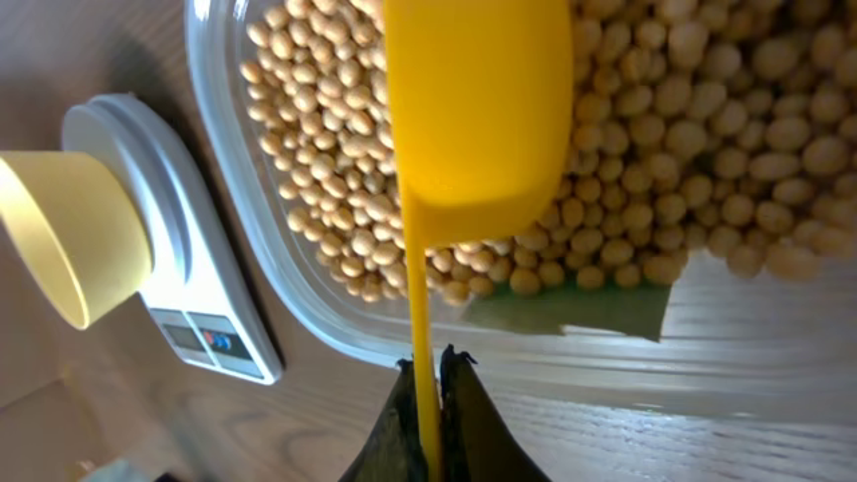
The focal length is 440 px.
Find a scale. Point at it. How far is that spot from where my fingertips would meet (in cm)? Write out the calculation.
Where the fingertips would meet: pixel (423, 398), depth: about 9.5 cm
Scale: pixel (197, 301), depth: about 30.9 cm
Ahead = object depth - fingertip depth = 30.9 - 9.5 = 21.4 cm
Right of the fingertips: about -16.2 cm
Down from the fingertips: about 1.0 cm
Distance = sqrt(ahead^2 + right^2 + down^2) = sqrt(21.4^2 + (-16.2)^2 + 1.0^2) = 26.9 cm
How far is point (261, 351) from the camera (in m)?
0.30
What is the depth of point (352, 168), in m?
0.12
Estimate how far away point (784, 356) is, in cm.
12.9
